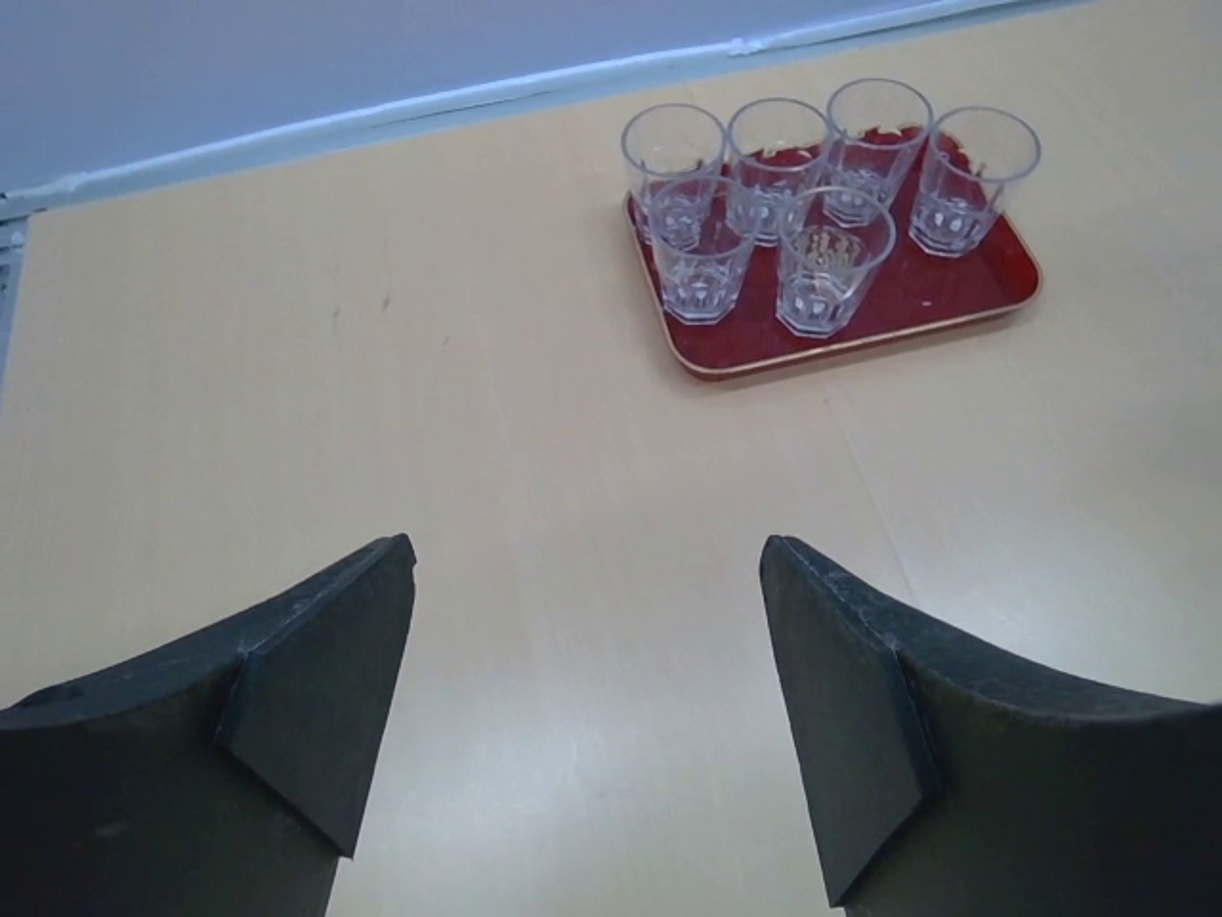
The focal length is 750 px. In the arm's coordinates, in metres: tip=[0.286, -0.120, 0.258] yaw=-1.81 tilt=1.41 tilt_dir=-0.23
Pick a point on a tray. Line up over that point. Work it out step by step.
Tray: at (923, 295)
Where the gripper would land: (628, 754)
Error right in the picture ≈ 0.192 m
Error up in the picture ≈ 0.271 m
Picture right, in the arm's axes = (cos(yaw), sin(yaw)) = (cos(-1.81), sin(-1.81)) = (-0.237, -0.972)
Picture up, in the arm's axes = (-sin(yaw), cos(yaw)) = (0.972, -0.237)
Move = error right * picture right + error up * picture up = 0.192 * (-0.237, -0.972) + 0.271 * (0.972, -0.237) = (0.218, -0.251) m
New position = tip + move = (0.286, -0.120) + (0.218, -0.251) = (0.504, -0.371) m
Length of the move = sqrt(0.218^2 + (-0.251)^2) = 0.332 m
Lined up already (within 0.02 m)? 0.332 >= 0.02, so no
